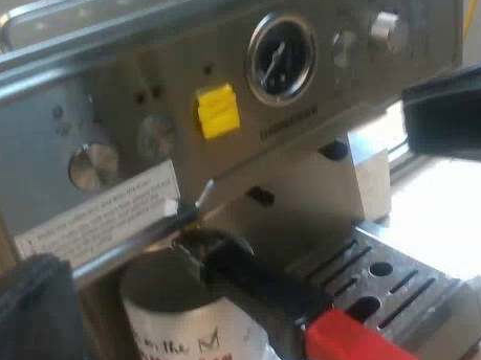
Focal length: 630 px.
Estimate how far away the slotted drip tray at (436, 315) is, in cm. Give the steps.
True span ≈ 13.3 cm
Edge pixels: (339, 237), (475, 344)
Span in pixels = √((475 − 339)² + (344 − 237)²) = 173 px
Distance = focal length × true span ÷ span in pixels = 630 × 13.3 ÷ 173 = 48.4 cm
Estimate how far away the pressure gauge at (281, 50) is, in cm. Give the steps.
True span ≈ 4.4 cm
Edge pixels: (279, 105), (283, 14)
Span in pixels = √((283 − 279)² + (105 − 14)²) = 91 px
Distance = focal length × true span ÷ span in pixels = 630 × 4.4 ÷ 91 = 30.5 cm
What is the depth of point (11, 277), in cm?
10.5
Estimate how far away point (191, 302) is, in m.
0.351
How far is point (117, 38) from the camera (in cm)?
24.0
